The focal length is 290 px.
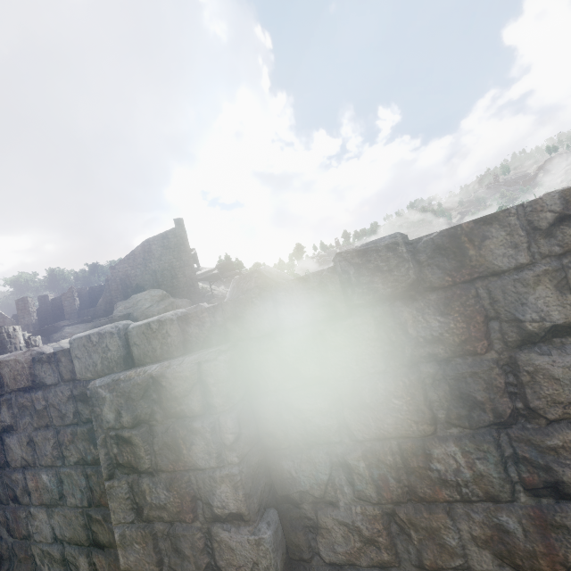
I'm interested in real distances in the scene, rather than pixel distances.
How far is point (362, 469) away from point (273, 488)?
2.32 feet

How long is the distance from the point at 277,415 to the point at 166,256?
41004 millimetres

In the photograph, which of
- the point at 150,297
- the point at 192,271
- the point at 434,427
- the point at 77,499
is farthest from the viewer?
the point at 192,271

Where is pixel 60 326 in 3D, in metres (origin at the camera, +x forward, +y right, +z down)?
(32.41, -25.57, 4.61)

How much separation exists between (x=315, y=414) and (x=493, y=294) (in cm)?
133

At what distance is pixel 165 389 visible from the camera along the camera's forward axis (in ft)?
6.61

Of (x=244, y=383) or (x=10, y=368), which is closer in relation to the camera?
(x=244, y=383)

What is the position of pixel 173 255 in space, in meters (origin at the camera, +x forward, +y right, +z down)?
(39.59, -15.53, -4.14)

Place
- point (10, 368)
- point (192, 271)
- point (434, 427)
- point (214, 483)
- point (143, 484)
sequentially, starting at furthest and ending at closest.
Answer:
point (192, 271) > point (10, 368) > point (143, 484) > point (214, 483) > point (434, 427)

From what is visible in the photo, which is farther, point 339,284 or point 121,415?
point 121,415

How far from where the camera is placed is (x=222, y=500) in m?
1.89

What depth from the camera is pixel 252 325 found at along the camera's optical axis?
6.87 ft

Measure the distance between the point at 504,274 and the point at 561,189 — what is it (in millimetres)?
520

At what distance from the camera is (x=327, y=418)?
1.94 m

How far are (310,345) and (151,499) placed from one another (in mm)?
1636

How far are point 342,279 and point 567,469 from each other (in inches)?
61.0

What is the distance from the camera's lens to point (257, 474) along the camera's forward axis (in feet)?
6.48

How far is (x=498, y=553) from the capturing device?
1645 millimetres

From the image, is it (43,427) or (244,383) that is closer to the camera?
(244,383)

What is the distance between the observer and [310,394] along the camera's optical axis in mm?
1976

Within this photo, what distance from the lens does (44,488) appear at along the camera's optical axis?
306cm

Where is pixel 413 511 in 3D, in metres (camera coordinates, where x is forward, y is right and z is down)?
(1.79, 0.80, 1.42)

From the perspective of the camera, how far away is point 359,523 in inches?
75.3
